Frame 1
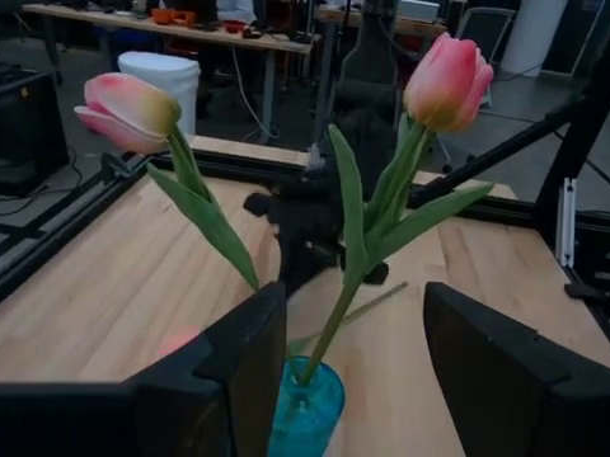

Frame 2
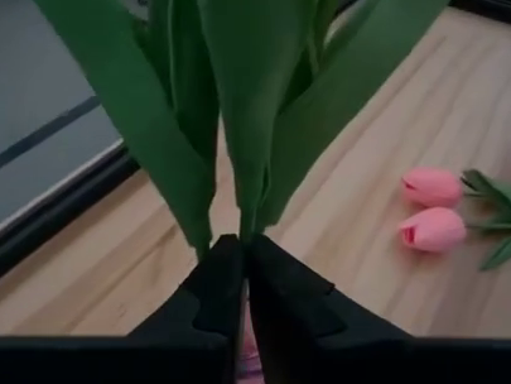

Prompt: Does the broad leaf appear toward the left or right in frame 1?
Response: Left

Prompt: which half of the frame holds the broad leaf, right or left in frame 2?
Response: Right

